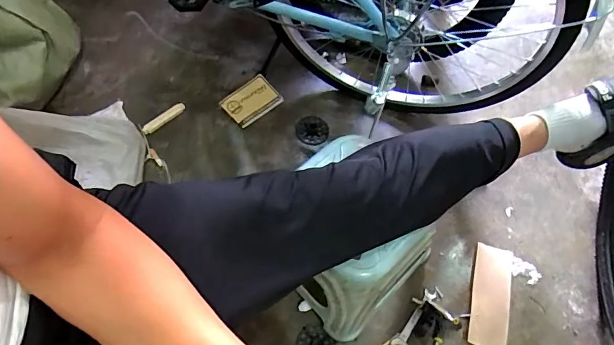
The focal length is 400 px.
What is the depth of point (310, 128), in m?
0.959
